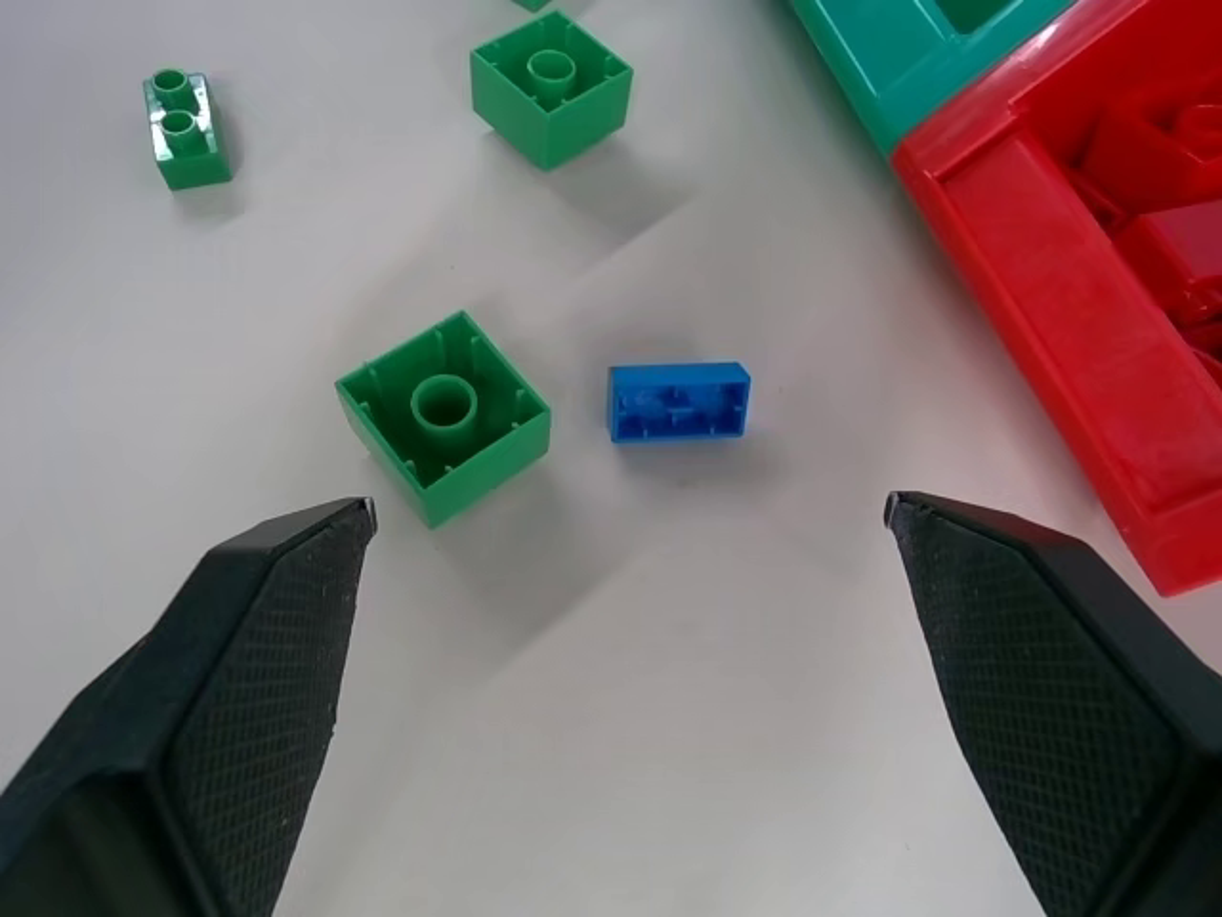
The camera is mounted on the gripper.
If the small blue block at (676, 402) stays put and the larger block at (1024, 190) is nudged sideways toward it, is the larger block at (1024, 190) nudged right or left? left
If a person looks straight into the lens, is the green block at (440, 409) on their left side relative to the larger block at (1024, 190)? no
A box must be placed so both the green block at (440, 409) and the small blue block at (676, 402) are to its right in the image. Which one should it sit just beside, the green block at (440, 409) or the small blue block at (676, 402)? the green block
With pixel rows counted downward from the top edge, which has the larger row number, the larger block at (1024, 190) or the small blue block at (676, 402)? the small blue block
